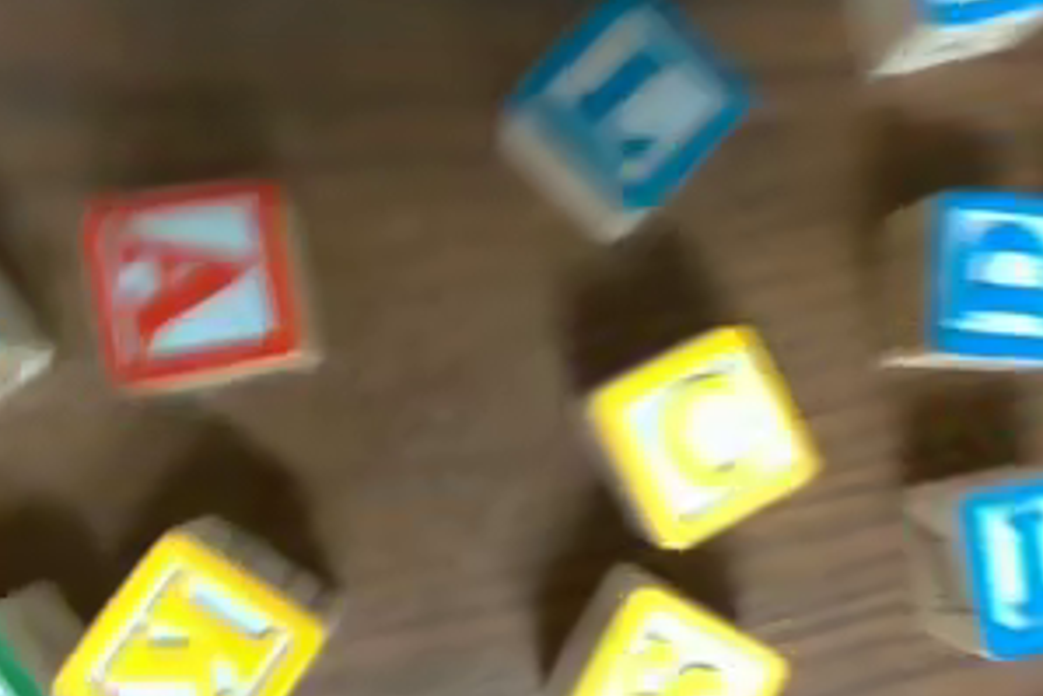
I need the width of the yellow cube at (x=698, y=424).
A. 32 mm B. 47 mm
A
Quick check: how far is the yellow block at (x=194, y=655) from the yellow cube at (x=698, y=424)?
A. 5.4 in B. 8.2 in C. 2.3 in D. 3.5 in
D
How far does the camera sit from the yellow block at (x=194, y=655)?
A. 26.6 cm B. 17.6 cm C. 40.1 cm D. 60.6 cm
B
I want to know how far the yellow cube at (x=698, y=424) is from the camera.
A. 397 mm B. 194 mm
B
